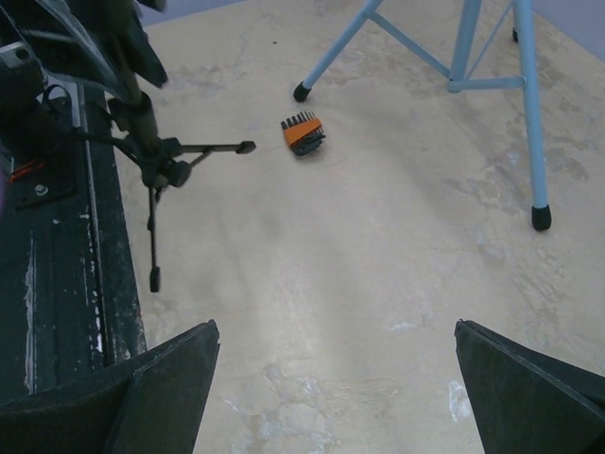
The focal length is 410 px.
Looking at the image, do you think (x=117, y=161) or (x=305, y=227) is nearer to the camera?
(x=305, y=227)

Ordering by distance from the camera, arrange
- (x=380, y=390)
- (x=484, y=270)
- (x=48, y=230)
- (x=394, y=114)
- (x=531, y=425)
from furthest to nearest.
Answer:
(x=394, y=114) > (x=48, y=230) > (x=484, y=270) > (x=380, y=390) > (x=531, y=425)

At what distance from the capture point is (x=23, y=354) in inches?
16.23

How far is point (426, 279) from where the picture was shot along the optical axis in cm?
40.9

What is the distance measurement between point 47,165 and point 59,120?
8.1 centimetres

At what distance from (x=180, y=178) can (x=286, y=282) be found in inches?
6.26

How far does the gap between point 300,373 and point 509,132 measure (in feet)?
1.30

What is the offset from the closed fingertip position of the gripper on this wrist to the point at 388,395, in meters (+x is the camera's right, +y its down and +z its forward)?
(0.063, 0.110, 0.206)

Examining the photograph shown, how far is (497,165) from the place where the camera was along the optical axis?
481 millimetres

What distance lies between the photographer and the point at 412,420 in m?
0.34

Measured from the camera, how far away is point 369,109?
1.853 feet

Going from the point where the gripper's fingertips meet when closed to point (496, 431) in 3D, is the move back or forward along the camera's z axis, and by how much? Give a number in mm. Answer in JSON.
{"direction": "back", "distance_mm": 41}

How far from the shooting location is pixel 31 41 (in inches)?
8.85

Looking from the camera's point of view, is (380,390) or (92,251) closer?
(380,390)

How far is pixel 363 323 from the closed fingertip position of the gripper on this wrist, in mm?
257

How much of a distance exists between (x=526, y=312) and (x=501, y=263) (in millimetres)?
56

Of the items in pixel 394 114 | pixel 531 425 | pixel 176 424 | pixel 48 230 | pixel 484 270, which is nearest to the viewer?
pixel 531 425

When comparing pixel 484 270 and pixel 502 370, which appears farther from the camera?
pixel 484 270

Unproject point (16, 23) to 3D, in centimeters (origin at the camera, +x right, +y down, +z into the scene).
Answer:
(-14.3, -10.2, 22.1)

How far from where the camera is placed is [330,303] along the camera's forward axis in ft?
1.34

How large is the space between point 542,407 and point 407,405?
0.29m

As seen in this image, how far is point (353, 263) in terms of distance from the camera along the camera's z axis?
1.413 feet

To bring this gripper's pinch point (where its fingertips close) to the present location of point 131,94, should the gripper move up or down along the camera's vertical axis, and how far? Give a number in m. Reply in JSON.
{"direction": "up", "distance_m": 0.103}

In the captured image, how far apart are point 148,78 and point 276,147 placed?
0.34 meters

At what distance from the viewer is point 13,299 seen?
1.474 ft

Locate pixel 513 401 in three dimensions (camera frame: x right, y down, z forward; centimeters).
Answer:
(5.1, 4.2, 9.4)

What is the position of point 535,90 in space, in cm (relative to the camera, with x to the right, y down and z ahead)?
(22.4, -13.1, 37.2)
